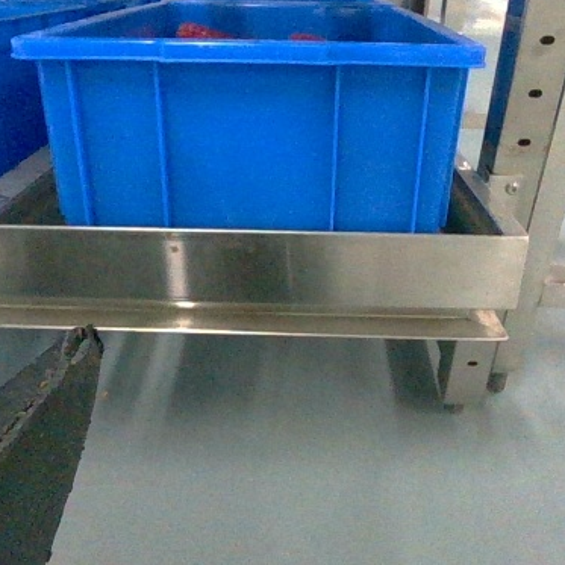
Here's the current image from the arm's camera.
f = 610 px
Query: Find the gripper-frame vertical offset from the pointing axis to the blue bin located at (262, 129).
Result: 0.108 metres down
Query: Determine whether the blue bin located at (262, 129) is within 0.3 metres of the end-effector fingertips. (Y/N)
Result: N
